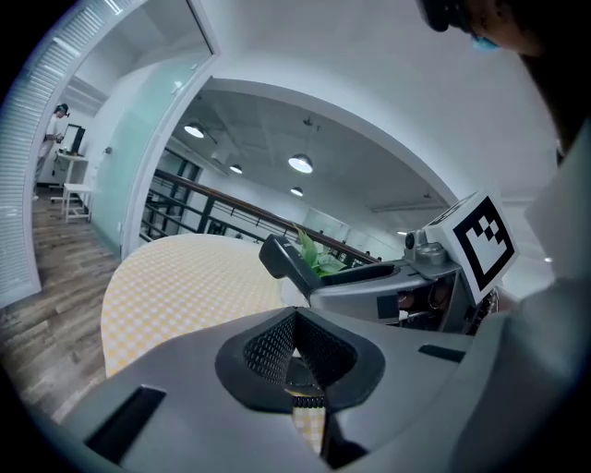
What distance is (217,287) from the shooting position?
0.321m

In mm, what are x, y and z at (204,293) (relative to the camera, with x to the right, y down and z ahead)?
(-211, 131, 280)

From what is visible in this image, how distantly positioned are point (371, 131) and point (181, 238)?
1708 millimetres

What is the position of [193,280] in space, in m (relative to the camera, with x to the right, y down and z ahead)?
(-0.256, 0.109, 0.299)

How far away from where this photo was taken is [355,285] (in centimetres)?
11.0

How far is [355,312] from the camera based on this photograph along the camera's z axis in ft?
0.332

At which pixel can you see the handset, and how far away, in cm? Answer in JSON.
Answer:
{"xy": [284, 265], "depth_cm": 14.9}

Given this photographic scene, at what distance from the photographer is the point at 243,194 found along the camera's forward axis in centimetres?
593.9

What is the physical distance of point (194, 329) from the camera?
182 mm

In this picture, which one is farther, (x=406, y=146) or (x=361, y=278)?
(x=406, y=146)

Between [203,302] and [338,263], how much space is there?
1.140ft

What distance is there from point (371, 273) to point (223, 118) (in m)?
5.583

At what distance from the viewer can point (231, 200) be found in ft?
3.585

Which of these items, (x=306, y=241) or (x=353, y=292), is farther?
(x=306, y=241)

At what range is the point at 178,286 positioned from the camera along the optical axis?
25.1cm

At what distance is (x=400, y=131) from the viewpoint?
3.283 ft

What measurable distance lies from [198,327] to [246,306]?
12.8 cm

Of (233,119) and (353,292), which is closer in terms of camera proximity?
(353,292)
